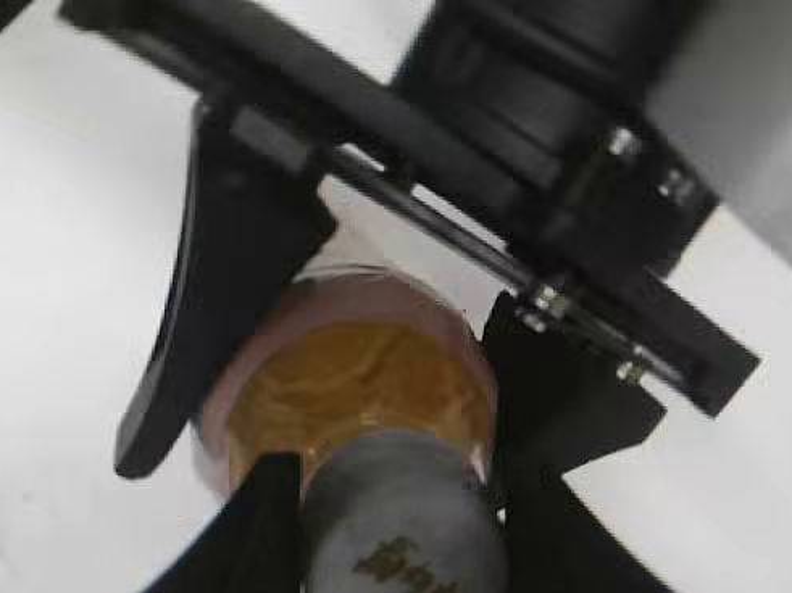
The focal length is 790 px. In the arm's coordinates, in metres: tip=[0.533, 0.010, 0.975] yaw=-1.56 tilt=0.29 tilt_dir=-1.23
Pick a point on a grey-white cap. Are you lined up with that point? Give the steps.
Grey-white cap: pixel (407, 563)
Where the gripper would land: (406, 522)
Error right in the picture ≈ -0.005 m
Error up in the picture ≈ 0.006 m, after correcting for the viewing angle (in raw pixels, the point is below the landing spot)
Picture right, in the arm's axes = (cos(yaw), sin(yaw)) = (cos(-1.56), sin(-1.56)) = (0.011, -1.000)
Picture up, in the arm's axes = (-sin(yaw), cos(yaw)) = (1.000, 0.011)
Move = error right * picture right + error up * picture up = -0.005 * (0.011, -1.000) + 0.006 * (1.000, 0.011) = (0.006, 0.005) m
New position = tip + move = (0.533, 0.010) + (0.006, 0.005) = (0.539, 0.015) m
Length of the move = sqrt(0.006^2 + 0.005^2) = 0.008 m
Lined up (within 0.02 m)? 0.008 < 0.02, so yes
